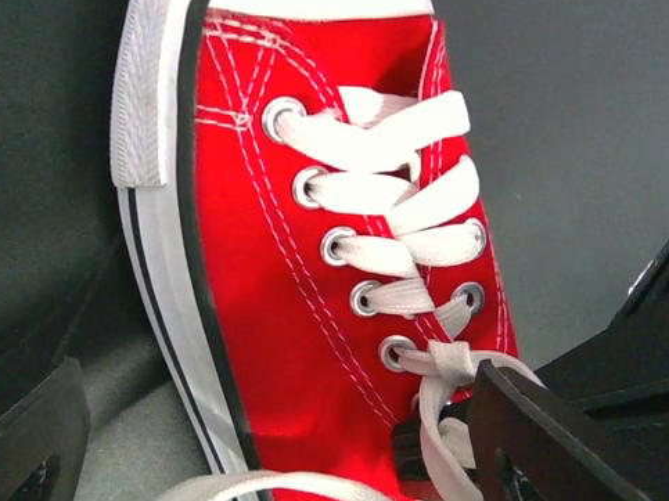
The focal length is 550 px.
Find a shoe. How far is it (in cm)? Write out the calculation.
Position in the image: (308, 237)
Opposite edges: (125, 234), (472, 160)
Size in pixels = √((472 - 125)² + (234 - 160)²) = 355 px
Real size ≈ 8.4 cm
Depth = focal length × real size / size in pixels = 550 × 8.4 / 355 = 13.0 cm
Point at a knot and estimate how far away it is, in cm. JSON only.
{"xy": [453, 359], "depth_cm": 12.1}
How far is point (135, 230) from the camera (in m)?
0.121
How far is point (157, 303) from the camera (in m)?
0.122
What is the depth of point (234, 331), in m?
0.117
